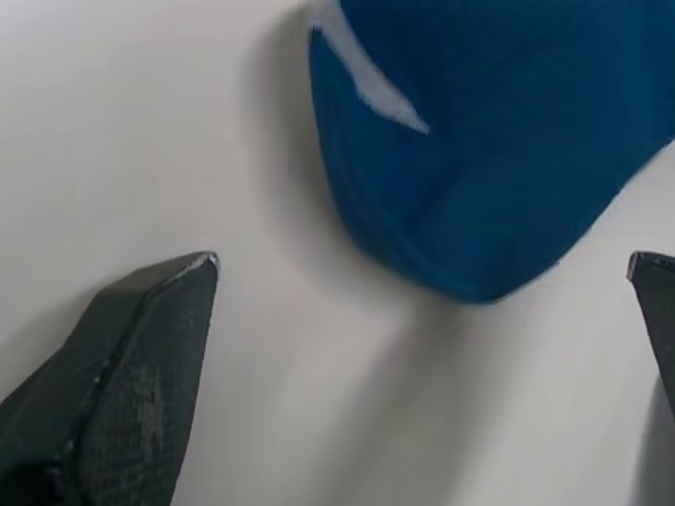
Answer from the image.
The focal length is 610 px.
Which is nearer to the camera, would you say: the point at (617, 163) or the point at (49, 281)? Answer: the point at (49, 281)
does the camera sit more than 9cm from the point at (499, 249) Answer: yes
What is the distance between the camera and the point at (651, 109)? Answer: approx. 14.9cm
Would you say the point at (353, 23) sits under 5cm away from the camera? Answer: no
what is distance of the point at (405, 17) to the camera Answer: approx. 12.1cm
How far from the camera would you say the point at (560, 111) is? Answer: approx. 13.1cm
